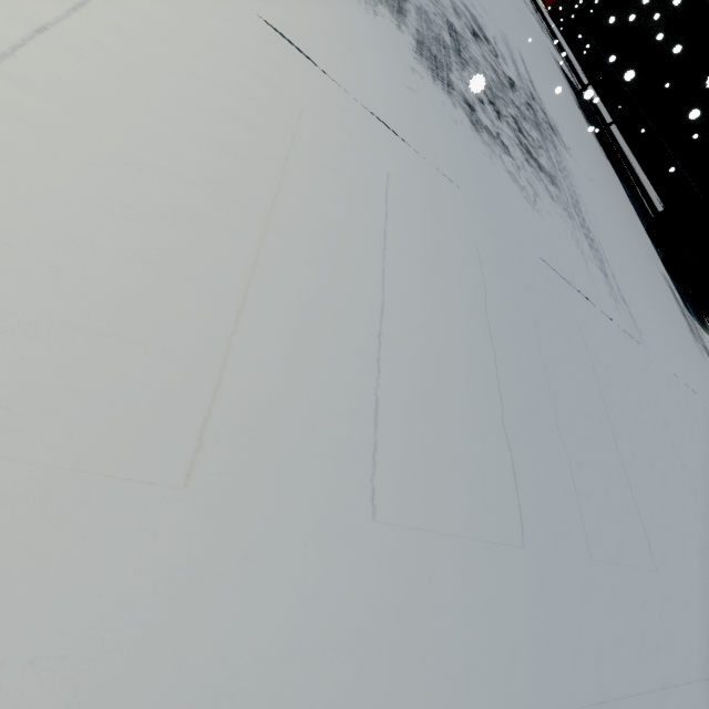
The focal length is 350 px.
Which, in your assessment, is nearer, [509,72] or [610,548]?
[610,548]

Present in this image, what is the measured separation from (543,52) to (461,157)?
51.4 ft

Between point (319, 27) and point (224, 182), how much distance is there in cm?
186

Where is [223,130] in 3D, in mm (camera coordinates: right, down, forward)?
(-529, -903, 1428)

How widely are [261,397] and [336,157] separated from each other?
1402 millimetres

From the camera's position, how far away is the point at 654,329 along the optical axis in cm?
510

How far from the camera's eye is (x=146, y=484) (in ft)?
2.69

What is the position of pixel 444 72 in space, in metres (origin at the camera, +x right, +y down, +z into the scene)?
(0.96, -2.99, 3.76)

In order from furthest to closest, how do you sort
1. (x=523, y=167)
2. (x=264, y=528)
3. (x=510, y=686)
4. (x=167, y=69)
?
(x=523, y=167) → (x=167, y=69) → (x=510, y=686) → (x=264, y=528)

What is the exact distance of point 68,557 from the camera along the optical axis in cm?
69

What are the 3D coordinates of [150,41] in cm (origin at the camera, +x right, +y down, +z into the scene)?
(-80, -122, 138)

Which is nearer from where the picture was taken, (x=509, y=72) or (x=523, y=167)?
(x=523, y=167)

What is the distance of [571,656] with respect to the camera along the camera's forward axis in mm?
1417

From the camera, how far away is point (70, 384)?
81 centimetres

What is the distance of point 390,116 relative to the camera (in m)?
2.48

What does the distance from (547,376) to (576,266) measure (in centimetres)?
224

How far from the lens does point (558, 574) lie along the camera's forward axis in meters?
1.58

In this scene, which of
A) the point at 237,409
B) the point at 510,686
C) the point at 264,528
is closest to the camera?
the point at 264,528

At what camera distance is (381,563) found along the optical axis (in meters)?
1.09

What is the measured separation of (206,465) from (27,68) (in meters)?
1.27

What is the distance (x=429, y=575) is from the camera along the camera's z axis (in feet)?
3.84

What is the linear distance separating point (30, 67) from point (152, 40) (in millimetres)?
545

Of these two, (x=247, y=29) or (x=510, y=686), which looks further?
(x=247, y=29)
